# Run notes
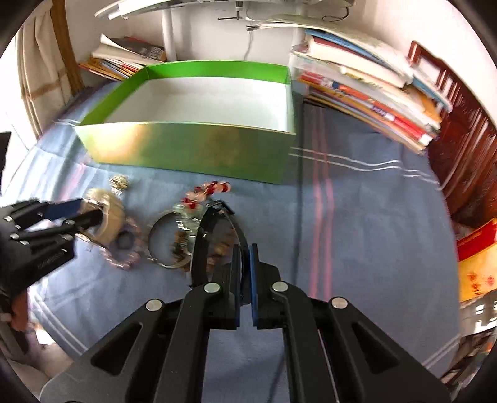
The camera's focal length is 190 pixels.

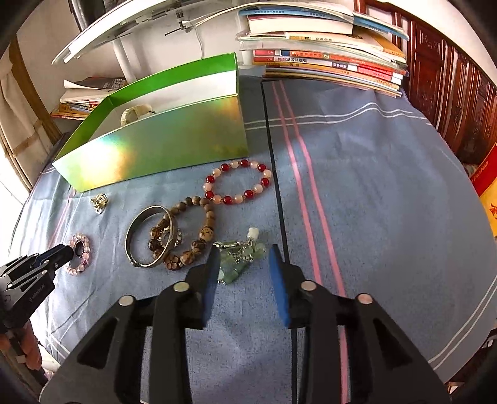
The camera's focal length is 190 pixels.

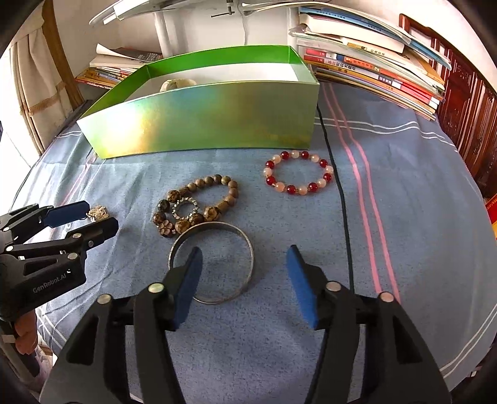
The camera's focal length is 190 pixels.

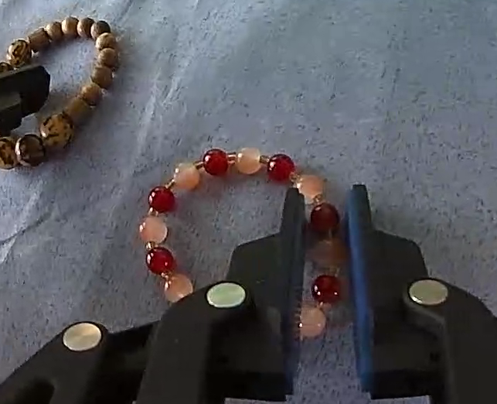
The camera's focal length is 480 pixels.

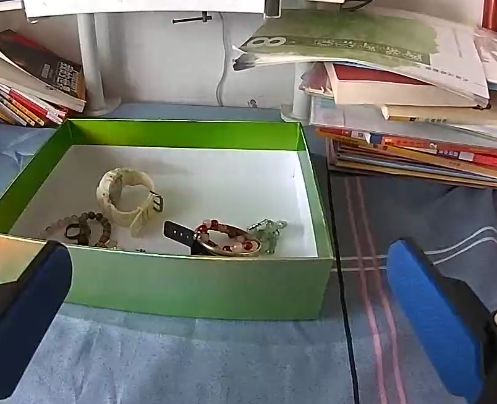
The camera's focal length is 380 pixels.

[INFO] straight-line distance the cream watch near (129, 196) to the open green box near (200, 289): 180 mm
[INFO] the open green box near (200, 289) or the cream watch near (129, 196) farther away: the cream watch
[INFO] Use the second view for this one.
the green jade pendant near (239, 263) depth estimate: 136 mm
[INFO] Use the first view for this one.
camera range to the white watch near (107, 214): 148 mm
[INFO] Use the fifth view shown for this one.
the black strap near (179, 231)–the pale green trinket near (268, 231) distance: 86 mm
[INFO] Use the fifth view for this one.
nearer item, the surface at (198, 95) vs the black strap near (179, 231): the black strap near (179, 231)
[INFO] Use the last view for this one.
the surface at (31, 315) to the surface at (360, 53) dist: 340 mm
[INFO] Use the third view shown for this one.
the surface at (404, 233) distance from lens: 123 mm
